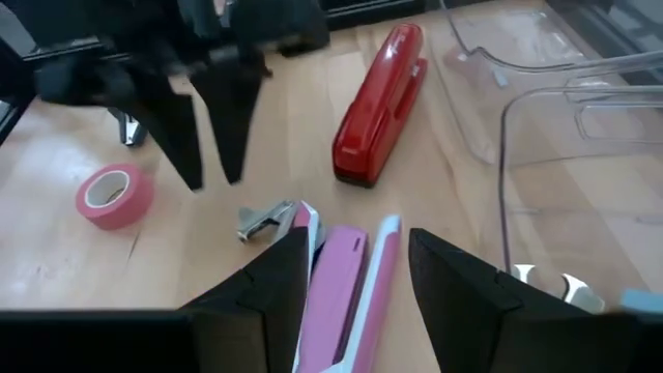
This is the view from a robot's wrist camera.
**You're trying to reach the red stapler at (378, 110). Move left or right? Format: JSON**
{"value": "right"}

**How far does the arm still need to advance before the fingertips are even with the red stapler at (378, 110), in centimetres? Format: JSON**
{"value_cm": 18.9}

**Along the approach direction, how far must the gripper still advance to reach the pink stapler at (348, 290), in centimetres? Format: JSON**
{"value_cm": 8.2}

